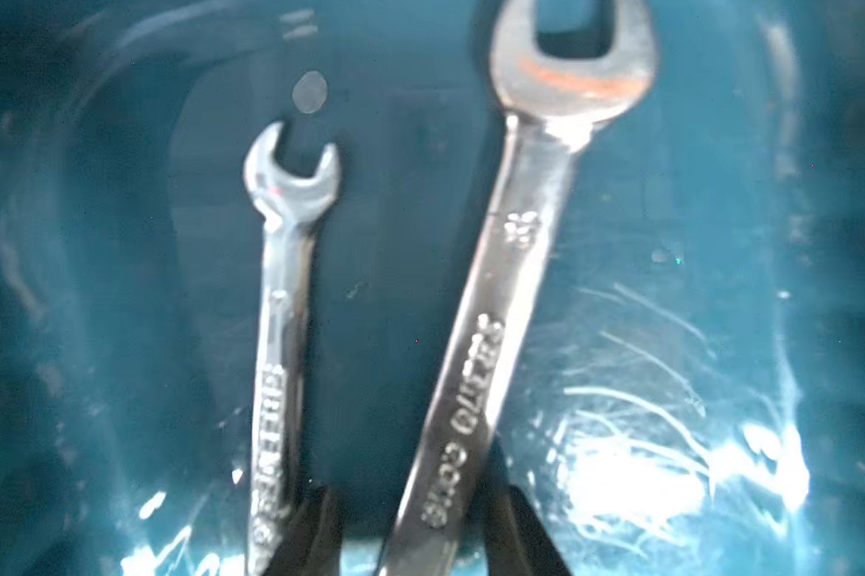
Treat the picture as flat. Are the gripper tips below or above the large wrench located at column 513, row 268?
below
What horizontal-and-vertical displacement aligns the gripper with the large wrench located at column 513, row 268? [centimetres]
right: 1.6 / up: 4.3
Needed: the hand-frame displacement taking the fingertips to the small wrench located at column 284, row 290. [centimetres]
left: 2.5 / up: 3.7 / forward: 1.4
